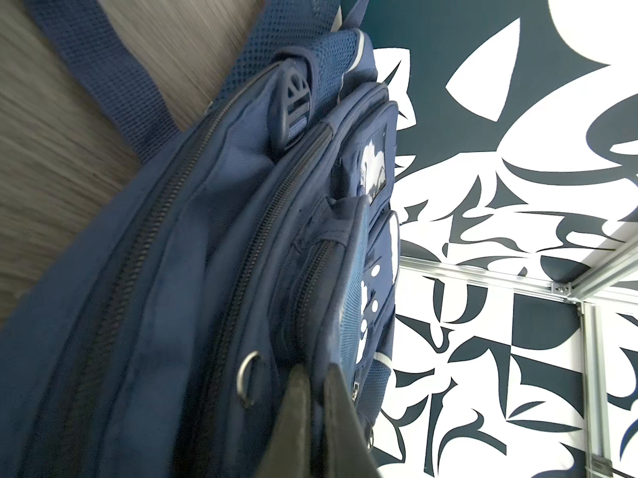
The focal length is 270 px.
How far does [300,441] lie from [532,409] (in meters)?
0.836

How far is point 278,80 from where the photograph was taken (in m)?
0.111

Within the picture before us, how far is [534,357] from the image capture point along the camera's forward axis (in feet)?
2.244

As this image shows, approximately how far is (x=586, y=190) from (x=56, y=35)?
0.583 m

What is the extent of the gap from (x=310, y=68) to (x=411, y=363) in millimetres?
803

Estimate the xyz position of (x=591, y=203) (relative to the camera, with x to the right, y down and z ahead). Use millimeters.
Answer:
(422, -52, 430)

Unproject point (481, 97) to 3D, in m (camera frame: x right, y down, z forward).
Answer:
(0.194, -0.160, 0.325)

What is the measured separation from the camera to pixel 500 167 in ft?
1.363

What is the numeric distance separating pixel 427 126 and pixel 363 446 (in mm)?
401

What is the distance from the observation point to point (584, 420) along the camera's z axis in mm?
609

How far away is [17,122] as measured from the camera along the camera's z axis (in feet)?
0.270

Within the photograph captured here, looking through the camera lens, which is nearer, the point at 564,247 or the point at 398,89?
the point at 398,89

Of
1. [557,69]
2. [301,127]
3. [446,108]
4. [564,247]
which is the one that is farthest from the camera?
[564,247]

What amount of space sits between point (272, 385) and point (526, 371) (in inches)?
32.64

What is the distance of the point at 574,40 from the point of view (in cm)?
25.2

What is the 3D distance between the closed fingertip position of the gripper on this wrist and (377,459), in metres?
0.804

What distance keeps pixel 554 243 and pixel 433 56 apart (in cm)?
47.4

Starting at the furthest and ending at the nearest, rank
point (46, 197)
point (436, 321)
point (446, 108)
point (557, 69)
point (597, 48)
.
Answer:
point (436, 321) → point (446, 108) → point (557, 69) → point (597, 48) → point (46, 197)

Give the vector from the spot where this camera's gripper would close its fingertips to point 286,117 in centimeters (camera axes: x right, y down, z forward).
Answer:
(-1.1, -9.8, 1.9)

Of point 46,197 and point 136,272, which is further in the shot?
point 46,197

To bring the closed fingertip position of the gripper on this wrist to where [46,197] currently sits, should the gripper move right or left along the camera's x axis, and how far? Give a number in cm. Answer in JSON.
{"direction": "left", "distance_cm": 9.4}

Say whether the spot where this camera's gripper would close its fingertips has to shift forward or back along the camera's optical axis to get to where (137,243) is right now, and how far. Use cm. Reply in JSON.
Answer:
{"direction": "back", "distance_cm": 2.6}

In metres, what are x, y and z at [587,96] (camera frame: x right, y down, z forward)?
(0.287, -0.143, 0.293)

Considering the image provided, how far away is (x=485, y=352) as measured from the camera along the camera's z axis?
2.374 ft

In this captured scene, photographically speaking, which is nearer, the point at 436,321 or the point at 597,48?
the point at 597,48

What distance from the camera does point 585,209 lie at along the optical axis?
44.5cm

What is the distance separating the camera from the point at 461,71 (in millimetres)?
303
